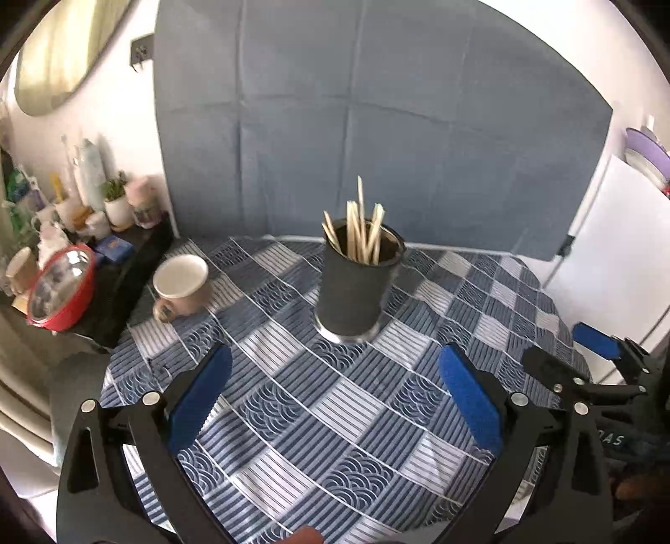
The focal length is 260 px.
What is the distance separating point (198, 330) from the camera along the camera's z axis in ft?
1.25

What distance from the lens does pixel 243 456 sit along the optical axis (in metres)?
0.25

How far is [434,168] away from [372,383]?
42.9 centimetres

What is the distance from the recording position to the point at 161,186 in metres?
0.46

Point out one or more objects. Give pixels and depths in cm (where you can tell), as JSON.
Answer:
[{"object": "beige mug", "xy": [180, 282], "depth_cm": 39.2}, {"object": "dark side shelf", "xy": [125, 275], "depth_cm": 35.9}, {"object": "grey-blue backdrop", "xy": [377, 125], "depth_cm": 41.5}, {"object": "red-rimmed bowl", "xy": [60, 288]}, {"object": "small potted plant", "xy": [116, 201]}]

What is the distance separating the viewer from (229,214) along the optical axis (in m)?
0.53

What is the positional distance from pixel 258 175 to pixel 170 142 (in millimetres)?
212

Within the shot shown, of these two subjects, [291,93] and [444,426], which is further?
[291,93]

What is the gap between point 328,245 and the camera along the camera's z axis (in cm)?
32.0

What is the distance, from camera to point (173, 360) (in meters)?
0.33

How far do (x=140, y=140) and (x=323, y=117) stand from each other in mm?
395

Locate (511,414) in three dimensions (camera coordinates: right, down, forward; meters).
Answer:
(0.059, 0.047, 0.060)

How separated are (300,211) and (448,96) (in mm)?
392

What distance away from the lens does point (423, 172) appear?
1.589 ft

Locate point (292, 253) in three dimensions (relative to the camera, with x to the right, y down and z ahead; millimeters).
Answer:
(-87, -40, 549)

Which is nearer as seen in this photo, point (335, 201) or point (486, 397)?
point (486, 397)

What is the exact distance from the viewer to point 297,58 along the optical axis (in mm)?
323

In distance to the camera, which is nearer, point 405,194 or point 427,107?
point 427,107
